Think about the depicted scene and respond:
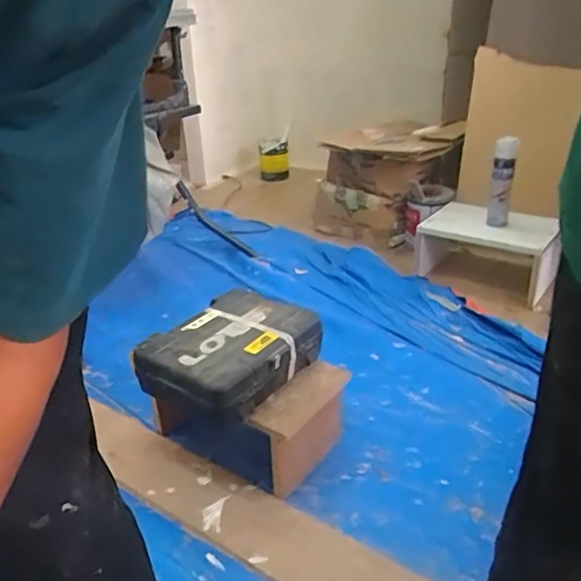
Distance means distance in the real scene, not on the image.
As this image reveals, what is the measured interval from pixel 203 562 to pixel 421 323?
933 millimetres

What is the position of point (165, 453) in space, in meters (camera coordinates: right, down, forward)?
(-0.268, 0.347, 1.222)

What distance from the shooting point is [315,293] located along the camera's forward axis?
1.862 m

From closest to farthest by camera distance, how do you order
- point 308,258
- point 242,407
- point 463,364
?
point 242,407 → point 463,364 → point 308,258

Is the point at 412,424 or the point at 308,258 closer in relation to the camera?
the point at 412,424

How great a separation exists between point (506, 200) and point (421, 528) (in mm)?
1043

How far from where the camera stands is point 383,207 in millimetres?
2068

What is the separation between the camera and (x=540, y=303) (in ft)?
5.396

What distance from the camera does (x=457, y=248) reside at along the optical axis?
2.007 meters

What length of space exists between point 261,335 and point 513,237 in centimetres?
96.8

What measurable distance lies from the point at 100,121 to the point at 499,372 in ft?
4.509

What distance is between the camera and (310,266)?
1.999m

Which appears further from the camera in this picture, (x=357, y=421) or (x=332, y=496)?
(x=357, y=421)

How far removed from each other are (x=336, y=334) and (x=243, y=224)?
101.8 centimetres

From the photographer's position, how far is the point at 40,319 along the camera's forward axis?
12.05 inches

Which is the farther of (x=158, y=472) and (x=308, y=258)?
(x=308, y=258)

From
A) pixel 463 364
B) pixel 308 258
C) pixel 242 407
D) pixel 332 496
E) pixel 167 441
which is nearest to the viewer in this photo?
pixel 242 407

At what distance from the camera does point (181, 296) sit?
187.7 cm

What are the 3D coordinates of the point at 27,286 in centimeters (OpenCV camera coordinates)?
(-13.3, -0.2, 28.9)

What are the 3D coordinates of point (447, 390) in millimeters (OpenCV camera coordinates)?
(385, 245, 1401)

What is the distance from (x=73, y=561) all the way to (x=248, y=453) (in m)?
0.654

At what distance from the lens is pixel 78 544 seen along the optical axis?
19.92 inches

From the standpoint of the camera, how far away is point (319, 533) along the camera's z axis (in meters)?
1.030
